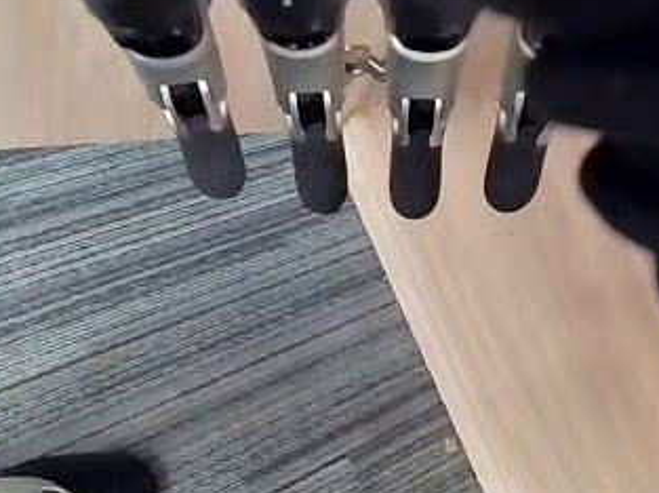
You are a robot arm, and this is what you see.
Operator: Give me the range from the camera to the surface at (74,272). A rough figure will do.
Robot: 23 in
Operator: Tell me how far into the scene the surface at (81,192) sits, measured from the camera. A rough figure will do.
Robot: 24 in
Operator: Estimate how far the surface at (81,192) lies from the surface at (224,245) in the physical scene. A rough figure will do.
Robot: 5 in
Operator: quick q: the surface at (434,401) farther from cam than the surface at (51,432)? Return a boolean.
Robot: true
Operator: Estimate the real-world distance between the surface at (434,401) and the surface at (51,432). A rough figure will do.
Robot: 14 in
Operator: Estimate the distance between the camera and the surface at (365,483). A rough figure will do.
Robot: 23 in
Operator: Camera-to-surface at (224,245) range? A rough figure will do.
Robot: 24 in
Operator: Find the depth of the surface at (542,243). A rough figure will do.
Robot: 25 in
